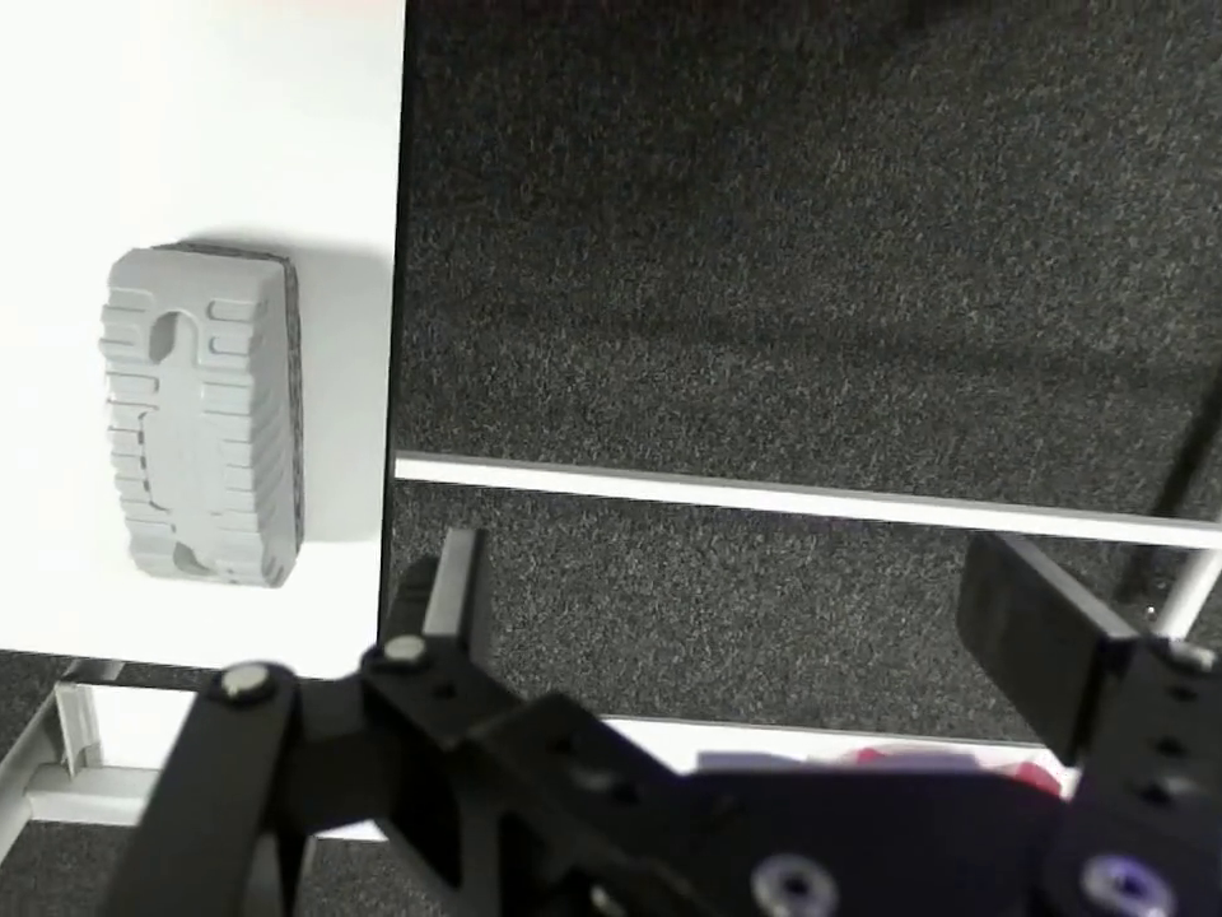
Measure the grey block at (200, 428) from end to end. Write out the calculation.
Real span ≈ 13.2 cm
Opposite edges: (199, 246), (202, 578)
Apparent span = sqrt((202 - 199)^2 + (578 - 246)^2) = 332 px
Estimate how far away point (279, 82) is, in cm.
31.1
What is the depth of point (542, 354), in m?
1.143
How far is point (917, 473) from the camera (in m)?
1.236
